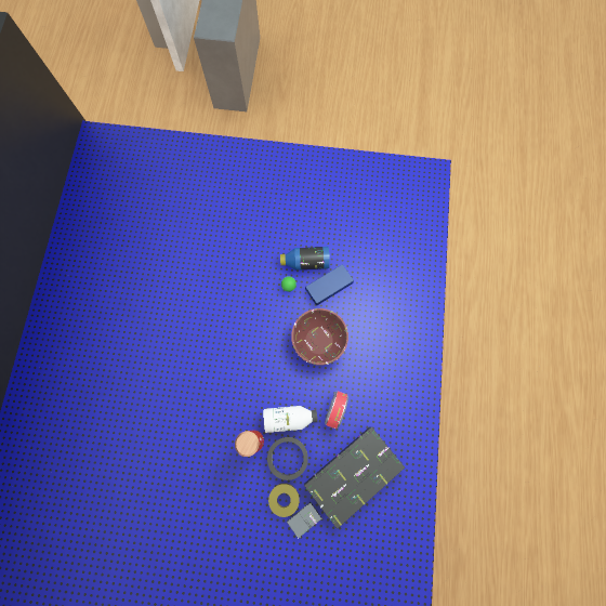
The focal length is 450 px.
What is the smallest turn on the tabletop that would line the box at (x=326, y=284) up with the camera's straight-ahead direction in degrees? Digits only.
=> 58
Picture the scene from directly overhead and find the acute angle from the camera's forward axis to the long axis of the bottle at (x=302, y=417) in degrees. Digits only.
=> 85
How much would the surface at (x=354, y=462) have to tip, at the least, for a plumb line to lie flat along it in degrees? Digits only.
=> 90
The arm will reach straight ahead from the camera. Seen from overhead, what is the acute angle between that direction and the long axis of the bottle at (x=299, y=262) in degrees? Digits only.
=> 87
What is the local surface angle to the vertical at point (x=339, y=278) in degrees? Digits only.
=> 90
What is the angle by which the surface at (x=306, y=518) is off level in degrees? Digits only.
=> 0
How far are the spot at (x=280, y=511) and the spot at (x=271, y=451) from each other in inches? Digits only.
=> 5
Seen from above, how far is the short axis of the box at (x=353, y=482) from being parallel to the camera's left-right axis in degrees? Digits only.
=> 51
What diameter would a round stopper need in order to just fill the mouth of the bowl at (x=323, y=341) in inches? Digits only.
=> 5
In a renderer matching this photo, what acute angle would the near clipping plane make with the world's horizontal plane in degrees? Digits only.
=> 15
